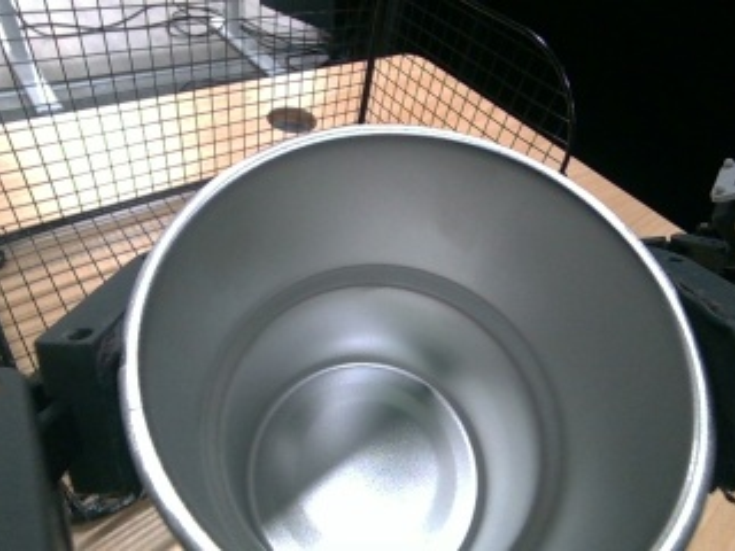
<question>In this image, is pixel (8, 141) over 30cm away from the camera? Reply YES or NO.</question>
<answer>YES.</answer>
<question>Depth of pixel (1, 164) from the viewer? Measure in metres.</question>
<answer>Pixel (1, 164) sits 0.378m from the camera.</answer>
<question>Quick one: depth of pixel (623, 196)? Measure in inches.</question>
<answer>Pixel (623, 196) lies at roughly 19.8in from the camera.</answer>
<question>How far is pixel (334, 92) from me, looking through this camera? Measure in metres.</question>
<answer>Seen from the camera, pixel (334, 92) lies at a depth of 0.543m.</answer>
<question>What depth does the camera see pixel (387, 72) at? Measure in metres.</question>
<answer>Pixel (387, 72) is at a depth of 0.598m.</answer>
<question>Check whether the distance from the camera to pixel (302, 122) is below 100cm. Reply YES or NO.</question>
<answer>YES.</answer>
